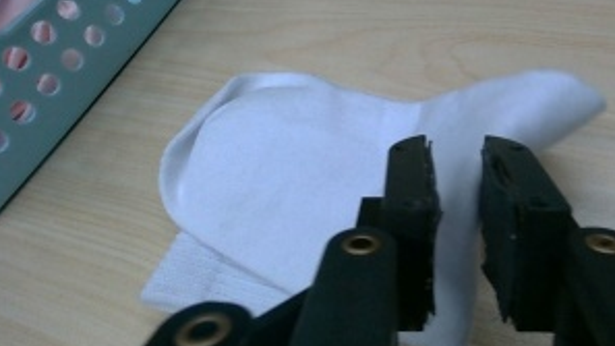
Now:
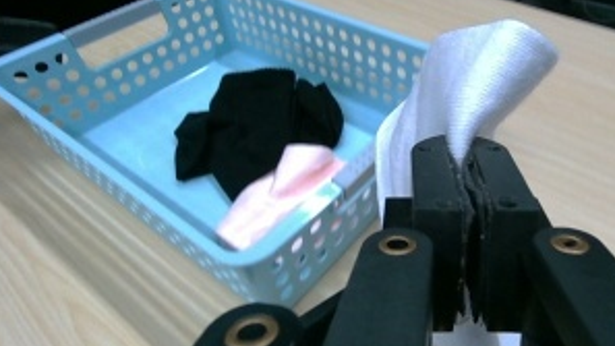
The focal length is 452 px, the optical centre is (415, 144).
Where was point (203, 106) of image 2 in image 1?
out of view
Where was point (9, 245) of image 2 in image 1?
out of view
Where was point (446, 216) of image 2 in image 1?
on the gripper
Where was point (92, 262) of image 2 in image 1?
out of view
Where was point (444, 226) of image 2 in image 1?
on the gripper
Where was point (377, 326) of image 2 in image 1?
on the gripper
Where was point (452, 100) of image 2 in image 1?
moved
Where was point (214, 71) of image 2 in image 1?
out of view
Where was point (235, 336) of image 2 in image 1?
on the gripper
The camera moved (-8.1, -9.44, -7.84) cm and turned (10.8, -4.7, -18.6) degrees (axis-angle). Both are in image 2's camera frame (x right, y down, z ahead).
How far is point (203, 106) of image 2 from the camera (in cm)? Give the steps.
In image 1: out of view, so can't triangulate
Estimated depth ≈ 41.8 cm
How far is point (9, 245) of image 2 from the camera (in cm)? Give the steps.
In image 1: out of view, so can't triangulate
Estimated depth ≈ 31.2 cm
